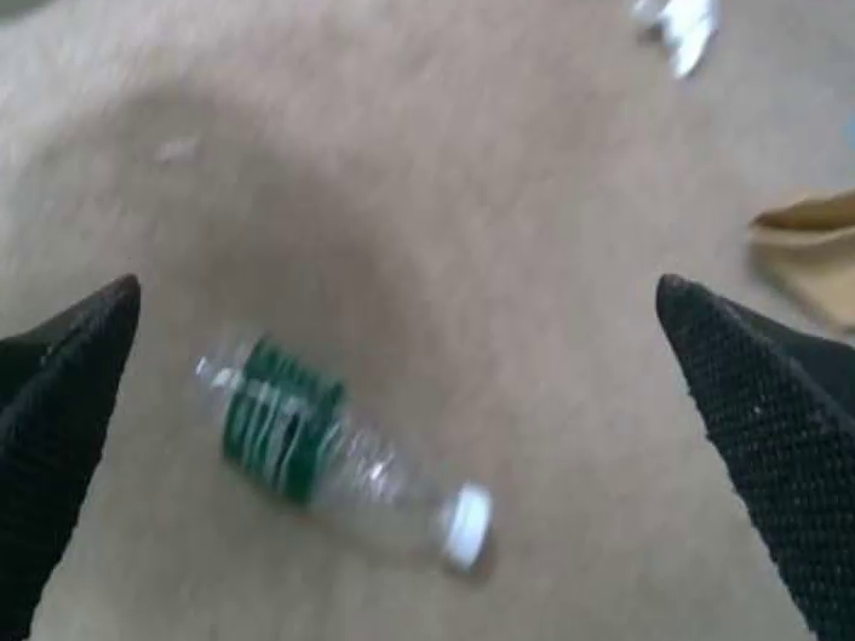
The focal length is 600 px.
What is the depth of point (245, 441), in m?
0.345
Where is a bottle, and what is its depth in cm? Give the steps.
Pixel: (331, 452)
Edges: (199, 362), (476, 564)
Apparent span = √((476 - 199)² + (564 - 362)²) = 343 px
Physical span ≈ 20.5 cm
Depth = focal length × physical span / apparent span = 600 × 20.5 / 343 = 35.9 cm
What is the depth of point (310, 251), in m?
0.464
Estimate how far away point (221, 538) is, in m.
0.353
